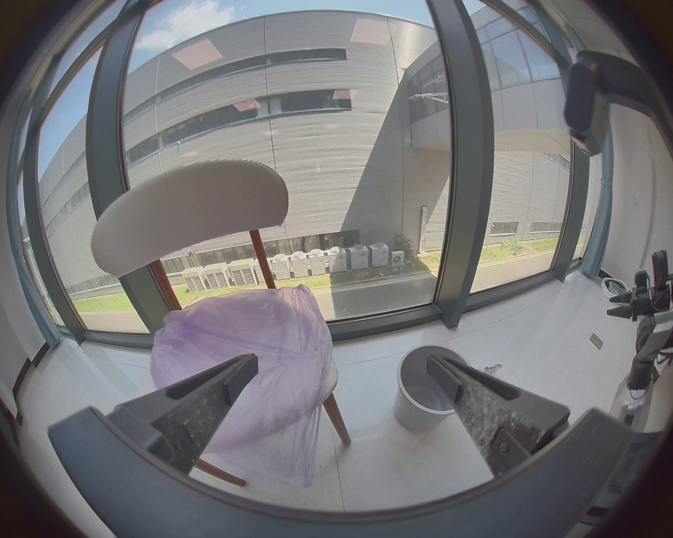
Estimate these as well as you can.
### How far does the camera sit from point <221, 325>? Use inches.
11.8 inches

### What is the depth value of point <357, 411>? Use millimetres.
543 millimetres

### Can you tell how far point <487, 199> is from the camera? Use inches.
21.1 inches

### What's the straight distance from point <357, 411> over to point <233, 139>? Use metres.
1.054 metres

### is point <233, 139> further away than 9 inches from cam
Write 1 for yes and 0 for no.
1

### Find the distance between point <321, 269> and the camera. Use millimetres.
782 millimetres

